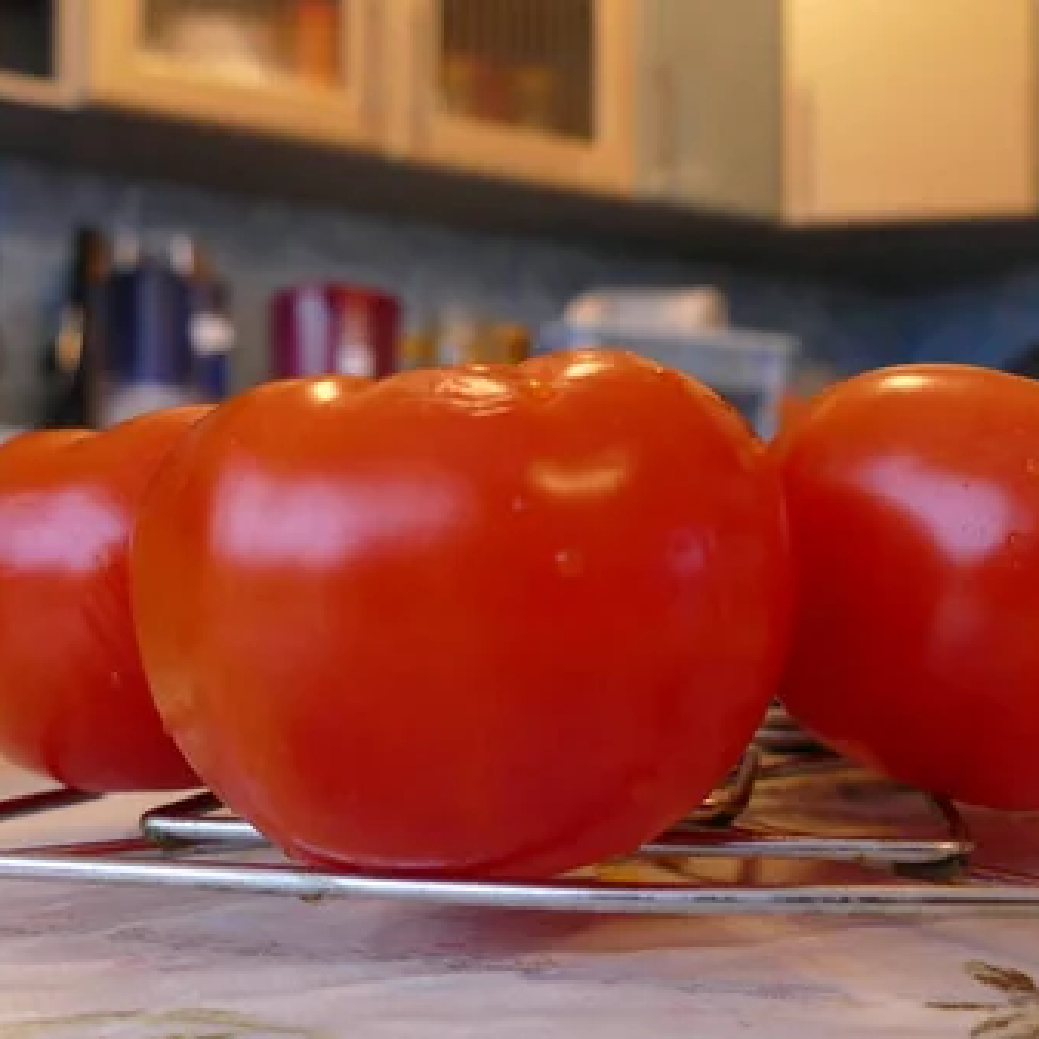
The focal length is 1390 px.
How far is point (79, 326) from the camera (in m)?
2.006
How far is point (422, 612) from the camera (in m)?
0.228
